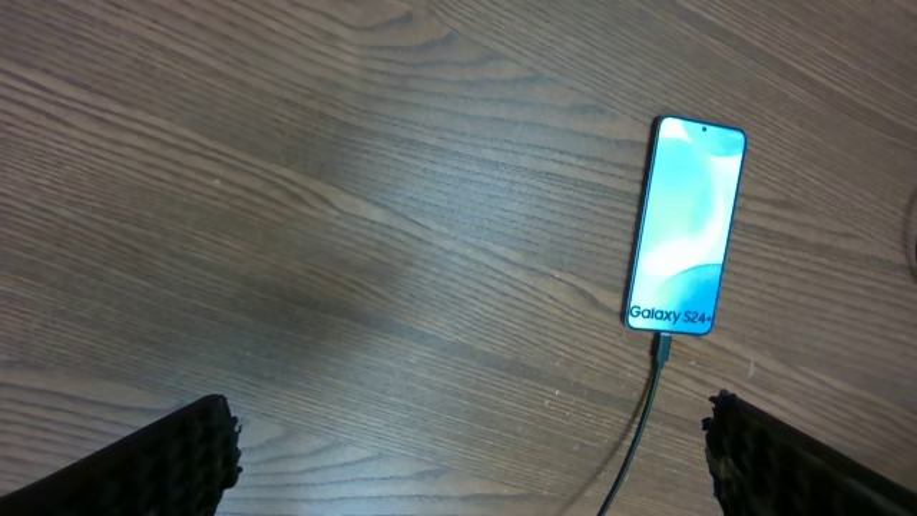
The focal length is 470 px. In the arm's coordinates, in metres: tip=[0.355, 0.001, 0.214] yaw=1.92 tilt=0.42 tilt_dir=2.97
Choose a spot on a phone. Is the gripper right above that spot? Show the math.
Phone: pixel (698, 148)
Where the gripper would land: (385, 278)
Gap right in the image ≈ 0.225 m
Gap up in the image ≈ 0.094 m
Image right, in the arm's axes = (cos(yaw), sin(yaw)) = (cos(1.92), sin(1.92)) = (-0.342, 0.940)
Image up, in the arm's axes = (-sin(yaw), cos(yaw)) = (-0.940, -0.342)
Move = gap right × image right + gap up × image up = 0.225 × (-0.342, 0.940) + 0.094 × (-0.940, -0.342) = (-0.165, 0.179) m
Goal = tip + move = (0.355, 0.001) + (-0.165, 0.179) = (0.190, 0.180) m
Length of the move = √((-0.165)² + 0.179²) = 0.243 m
Lined up (within 0.02 m)? 0.243 ≥ 0.02, so no
